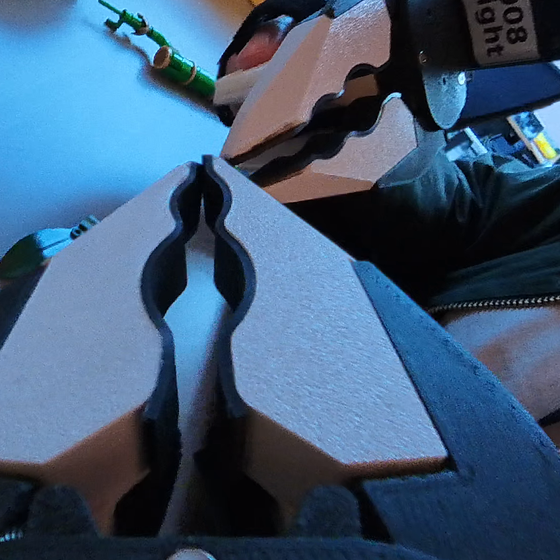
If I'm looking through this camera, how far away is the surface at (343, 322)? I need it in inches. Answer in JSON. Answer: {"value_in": 3.4}
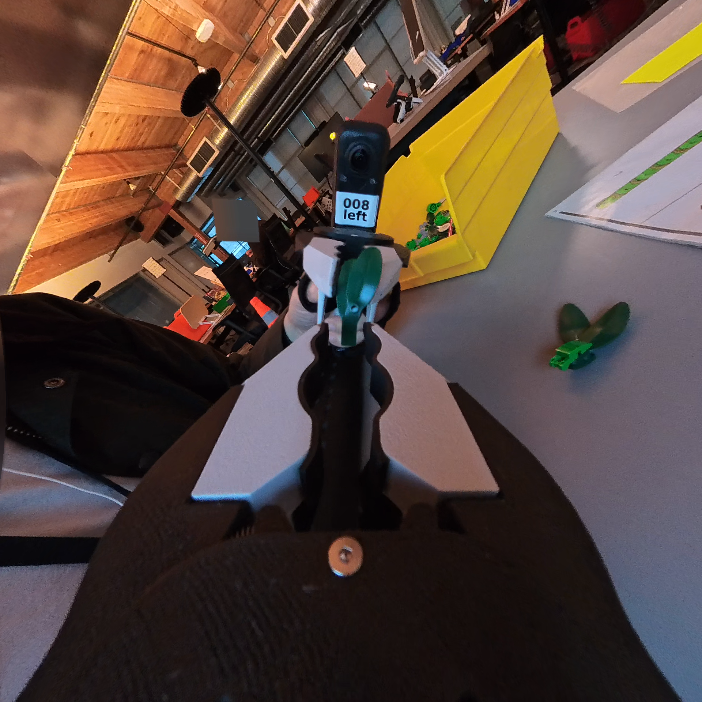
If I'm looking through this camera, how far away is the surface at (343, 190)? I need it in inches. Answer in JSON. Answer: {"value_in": 10.3}
